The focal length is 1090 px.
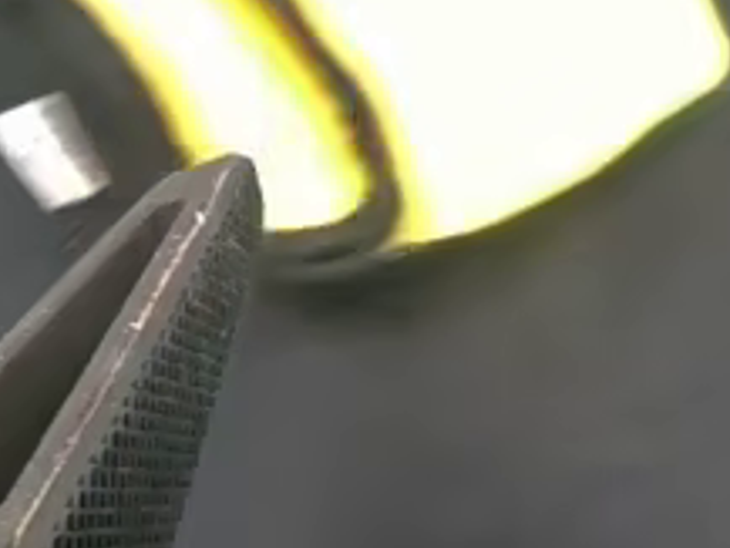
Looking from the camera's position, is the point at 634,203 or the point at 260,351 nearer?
the point at 260,351

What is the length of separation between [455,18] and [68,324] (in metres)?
0.162

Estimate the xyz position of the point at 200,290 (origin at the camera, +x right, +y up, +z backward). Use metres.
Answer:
(-0.016, -0.002, -0.111)

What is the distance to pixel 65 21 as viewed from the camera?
274mm

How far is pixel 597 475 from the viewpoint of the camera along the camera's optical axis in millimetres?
283

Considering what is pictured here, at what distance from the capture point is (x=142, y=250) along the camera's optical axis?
111 mm

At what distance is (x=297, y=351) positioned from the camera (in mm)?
274

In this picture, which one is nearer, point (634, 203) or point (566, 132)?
point (566, 132)

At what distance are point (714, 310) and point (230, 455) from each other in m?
0.137

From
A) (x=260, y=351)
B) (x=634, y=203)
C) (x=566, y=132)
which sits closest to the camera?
(x=566, y=132)

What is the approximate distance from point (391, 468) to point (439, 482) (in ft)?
0.041

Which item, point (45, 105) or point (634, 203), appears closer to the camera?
point (45, 105)

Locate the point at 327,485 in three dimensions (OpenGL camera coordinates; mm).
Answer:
(-8, -52, -270)

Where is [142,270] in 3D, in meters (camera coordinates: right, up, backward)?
(-0.021, 0.000, -0.109)

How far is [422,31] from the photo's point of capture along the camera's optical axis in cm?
24.2

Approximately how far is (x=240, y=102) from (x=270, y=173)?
0.018m

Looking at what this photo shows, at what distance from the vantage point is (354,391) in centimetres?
27.5

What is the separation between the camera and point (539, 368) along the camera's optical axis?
0.285 m

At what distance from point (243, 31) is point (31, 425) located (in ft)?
0.587

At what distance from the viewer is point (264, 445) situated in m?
0.269

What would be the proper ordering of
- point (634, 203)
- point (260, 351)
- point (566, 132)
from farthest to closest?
1. point (634, 203)
2. point (260, 351)
3. point (566, 132)

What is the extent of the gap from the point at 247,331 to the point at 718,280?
13.1cm

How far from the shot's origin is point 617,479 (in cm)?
28.4
